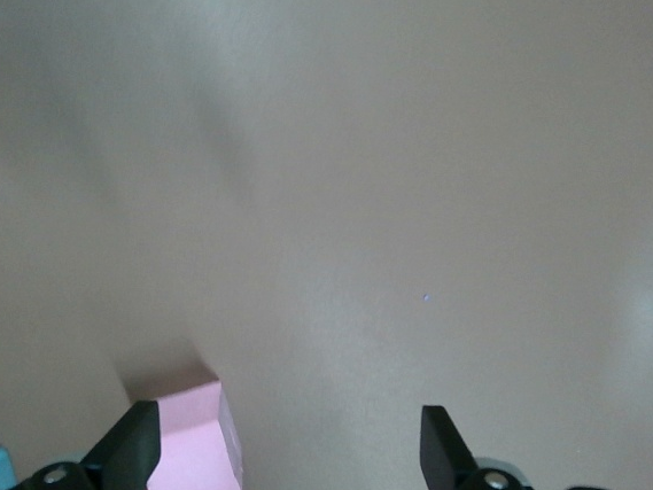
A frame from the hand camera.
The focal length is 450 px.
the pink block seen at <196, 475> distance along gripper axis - 12 cm
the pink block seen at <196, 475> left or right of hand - Left
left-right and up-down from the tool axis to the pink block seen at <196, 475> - 7 cm to the left, then 9 cm down
